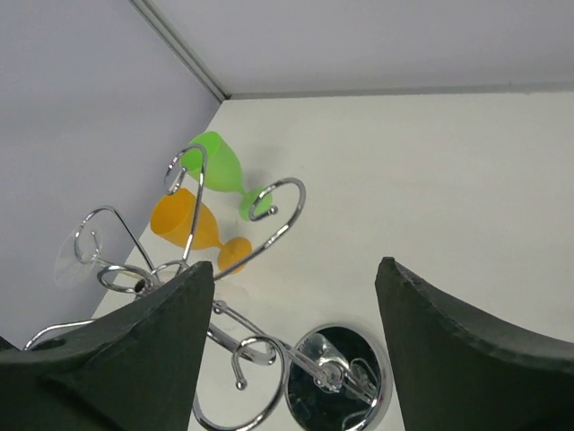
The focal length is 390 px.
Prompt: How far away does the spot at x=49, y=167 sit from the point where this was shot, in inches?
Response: 30.2 inches

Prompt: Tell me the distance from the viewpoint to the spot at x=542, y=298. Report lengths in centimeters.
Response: 43.6 centimeters

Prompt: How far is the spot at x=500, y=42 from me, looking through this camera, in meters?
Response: 0.572 meters

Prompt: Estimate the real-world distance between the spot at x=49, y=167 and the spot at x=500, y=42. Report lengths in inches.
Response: 32.6 inches

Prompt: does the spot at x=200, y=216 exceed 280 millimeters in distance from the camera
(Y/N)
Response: Y

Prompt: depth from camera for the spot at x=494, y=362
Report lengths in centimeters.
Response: 6.0 centimeters

